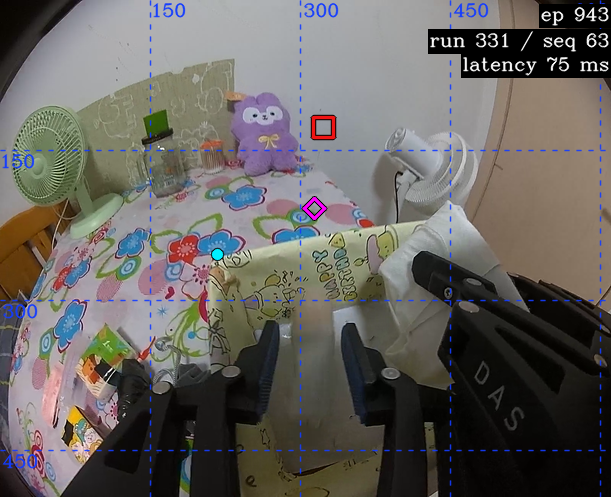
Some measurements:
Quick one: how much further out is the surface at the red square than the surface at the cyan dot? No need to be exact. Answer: 11 inches
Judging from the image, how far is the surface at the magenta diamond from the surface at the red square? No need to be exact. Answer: 14 inches
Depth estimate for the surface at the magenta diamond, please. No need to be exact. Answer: 15 inches
